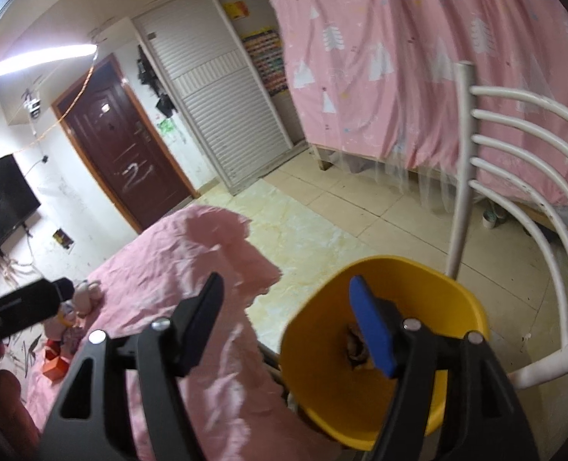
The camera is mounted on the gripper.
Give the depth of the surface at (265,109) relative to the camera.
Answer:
About 6.5 feet
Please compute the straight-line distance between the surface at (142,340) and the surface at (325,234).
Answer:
About 4.2 feet
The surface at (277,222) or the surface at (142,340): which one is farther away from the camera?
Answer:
The surface at (277,222)
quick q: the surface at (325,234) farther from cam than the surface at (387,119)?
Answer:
Yes
